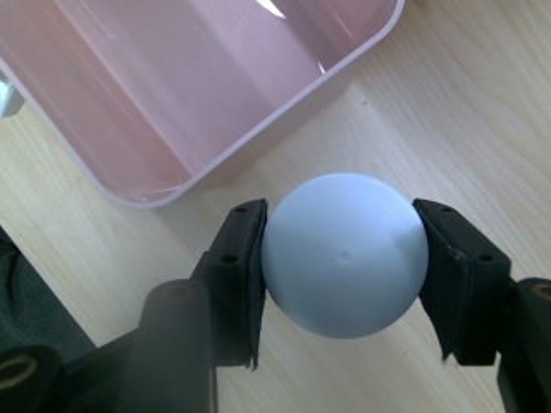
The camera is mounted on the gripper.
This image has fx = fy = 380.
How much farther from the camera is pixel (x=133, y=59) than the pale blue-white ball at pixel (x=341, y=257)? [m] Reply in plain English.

Roughly 0.200 metres.

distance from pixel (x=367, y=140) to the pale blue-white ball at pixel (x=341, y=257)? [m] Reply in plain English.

Looks like 0.213 metres.

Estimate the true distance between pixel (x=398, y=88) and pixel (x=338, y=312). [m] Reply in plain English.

roughly 0.235 metres

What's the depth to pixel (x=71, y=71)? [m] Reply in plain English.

Somewhere near 0.224 metres.

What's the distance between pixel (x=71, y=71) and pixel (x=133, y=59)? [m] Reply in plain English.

Looks like 0.069 metres.

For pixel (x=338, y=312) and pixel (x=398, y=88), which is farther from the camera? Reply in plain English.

The more distant is pixel (x=398, y=88).

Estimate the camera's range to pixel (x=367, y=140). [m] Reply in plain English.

It's roughly 0.280 metres from the lens.

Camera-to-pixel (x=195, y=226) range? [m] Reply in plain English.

Its depth is about 0.295 metres.

